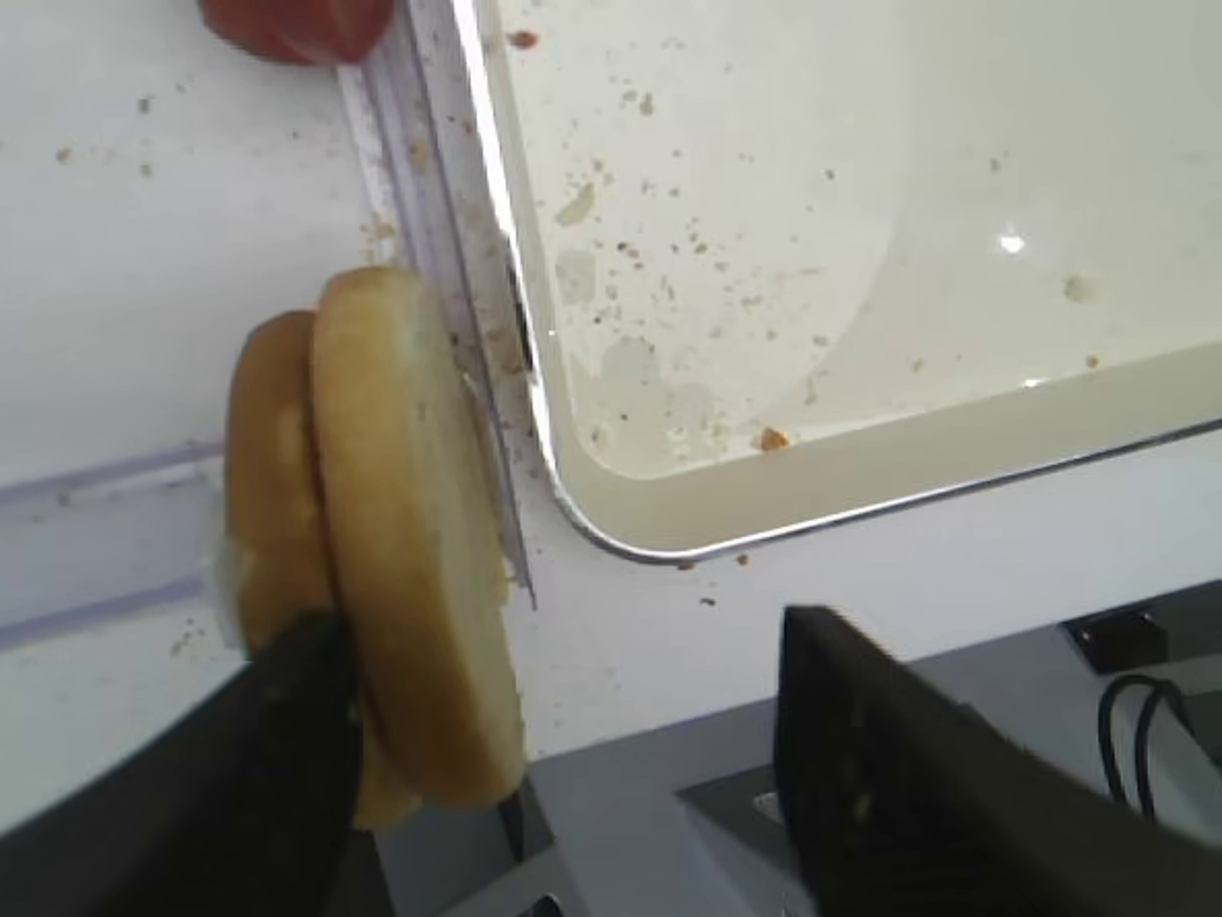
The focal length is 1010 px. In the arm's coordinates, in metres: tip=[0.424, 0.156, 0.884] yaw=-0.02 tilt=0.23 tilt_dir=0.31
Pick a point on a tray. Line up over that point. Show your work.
Tray: pixel (857, 257)
Spot straight below the gripper: (485, 489)
Gap right in the image ≈ 0.090 m
Gap up in the image ≈ 0.036 m
Image right, in the arm's axes = (cos(yaw), sin(yaw)) = (cos(-0.02), sin(-0.02)) = (1.000, -0.020)
Image up, in the arm's axes = (-sin(yaw), cos(yaw)) = (0.020, 1.000)
Move = gap right × image right + gap up × image up = 0.090 × (1.000, -0.020) + 0.036 × (0.020, 1.000) = (0.091, 0.034) m
Target = tip + move = (0.424, 0.156) + (0.091, 0.034) = (0.515, 0.190) m
Length of the move = √(0.091² + 0.034²) = 0.097 m
Already lined up (within 0.02 m)? 0.097 ≥ 0.02, so no
